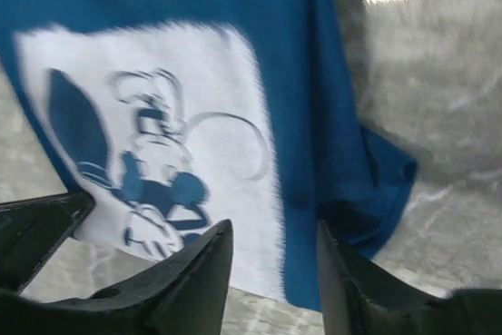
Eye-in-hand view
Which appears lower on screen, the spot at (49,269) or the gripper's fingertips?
In the frame, the spot at (49,269) appears lower than the gripper's fingertips.
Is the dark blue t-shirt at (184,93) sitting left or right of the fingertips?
Hmm, left.
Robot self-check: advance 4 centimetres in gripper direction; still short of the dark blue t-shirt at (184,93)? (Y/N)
Y
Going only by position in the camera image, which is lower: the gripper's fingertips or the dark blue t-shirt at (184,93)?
The gripper's fingertips are lower in the camera image.
